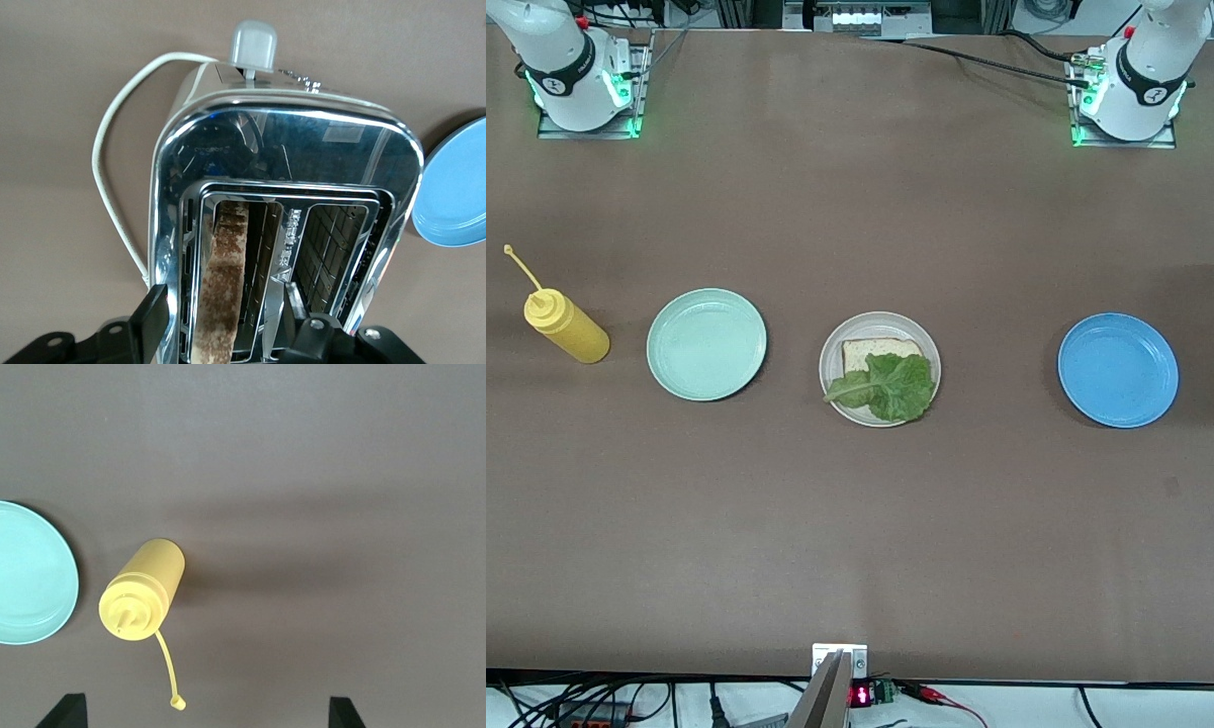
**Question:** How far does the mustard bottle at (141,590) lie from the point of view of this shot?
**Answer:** around 38.5 centimeters

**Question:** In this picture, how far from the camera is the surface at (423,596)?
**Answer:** around 54.9 centimeters

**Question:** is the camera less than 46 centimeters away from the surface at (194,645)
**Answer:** no

